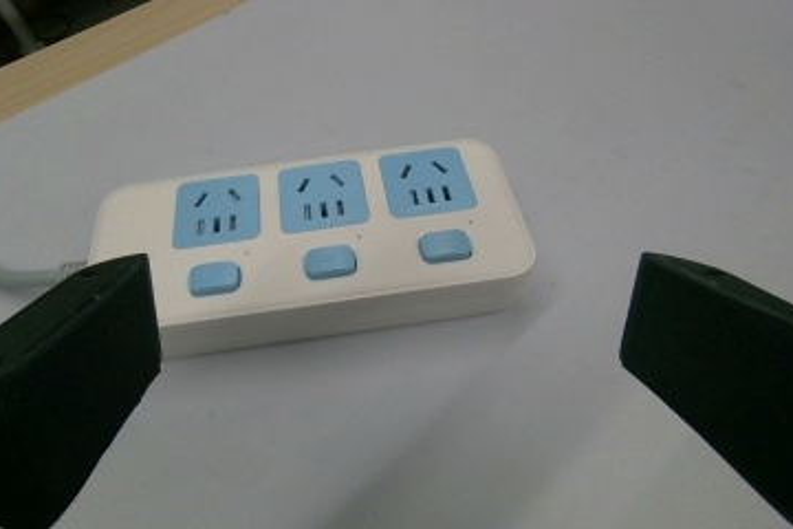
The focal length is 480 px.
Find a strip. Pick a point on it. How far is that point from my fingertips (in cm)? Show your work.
Where the fingertips would meet: pixel (398, 292), depth ≈ 11.2 cm
Strip: pixel (316, 234), depth ≈ 18.2 cm
Forward = object depth - fingertip depth = 18.2 - 11.2 = 7.0 cm
Right of the fingertips ≈ -2.5 cm
Down from the fingertips ≈ -1.8 cm
Straight-line distance = √(forward² + right² + down²) = √(7.0² + (-2.5)² + (-1.8)²) = 7.6 cm
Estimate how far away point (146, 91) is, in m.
0.28
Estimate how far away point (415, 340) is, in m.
0.19
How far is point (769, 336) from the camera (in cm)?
6.7
